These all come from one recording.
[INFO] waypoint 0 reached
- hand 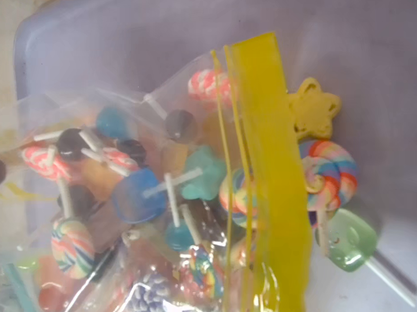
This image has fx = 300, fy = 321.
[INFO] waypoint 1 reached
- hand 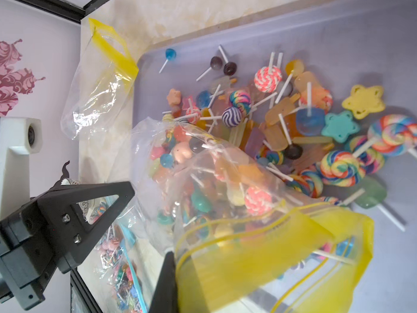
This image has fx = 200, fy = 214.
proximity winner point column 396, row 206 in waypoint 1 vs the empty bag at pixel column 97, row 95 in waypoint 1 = point column 396, row 206 in waypoint 1
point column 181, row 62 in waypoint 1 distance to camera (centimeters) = 28.4
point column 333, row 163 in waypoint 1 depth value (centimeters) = 17.6
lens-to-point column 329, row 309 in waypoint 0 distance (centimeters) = 13.2
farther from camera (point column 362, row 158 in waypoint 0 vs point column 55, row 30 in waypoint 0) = point column 55, row 30 in waypoint 0
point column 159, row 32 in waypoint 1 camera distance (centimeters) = 30.9
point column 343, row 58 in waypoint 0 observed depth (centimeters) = 12.3
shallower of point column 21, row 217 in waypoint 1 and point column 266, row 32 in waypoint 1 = point column 21, row 217 in waypoint 1
